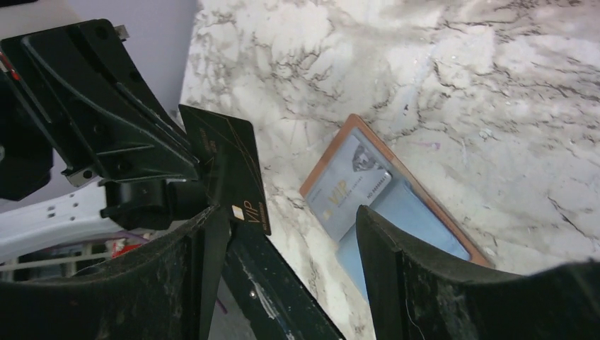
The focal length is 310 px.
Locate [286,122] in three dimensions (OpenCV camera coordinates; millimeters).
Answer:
(-17, -56, 355)

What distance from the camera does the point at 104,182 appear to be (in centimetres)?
42.0

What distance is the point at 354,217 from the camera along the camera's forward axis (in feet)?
0.868

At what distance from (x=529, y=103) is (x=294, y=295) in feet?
0.927

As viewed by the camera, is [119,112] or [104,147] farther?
[104,147]

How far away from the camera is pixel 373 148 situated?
0.254 meters

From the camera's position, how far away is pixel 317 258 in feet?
1.033

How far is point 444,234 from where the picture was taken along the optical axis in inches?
8.10

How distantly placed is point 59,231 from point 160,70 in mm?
384

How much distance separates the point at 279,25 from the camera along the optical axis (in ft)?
1.205

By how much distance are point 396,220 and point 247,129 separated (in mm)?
138

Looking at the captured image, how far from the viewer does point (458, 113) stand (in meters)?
0.206

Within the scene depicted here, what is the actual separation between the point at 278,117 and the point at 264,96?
0.044m

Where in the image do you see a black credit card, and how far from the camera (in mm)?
[228, 171], 181 mm

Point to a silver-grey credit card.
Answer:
(351, 185)

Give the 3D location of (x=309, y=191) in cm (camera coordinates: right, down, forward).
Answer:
(0.8, 2.0, 30.9)

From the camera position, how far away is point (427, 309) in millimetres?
63

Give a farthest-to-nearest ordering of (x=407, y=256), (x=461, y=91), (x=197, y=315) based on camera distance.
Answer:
1. (x=461, y=91)
2. (x=197, y=315)
3. (x=407, y=256)

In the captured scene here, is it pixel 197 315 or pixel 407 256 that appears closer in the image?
pixel 407 256
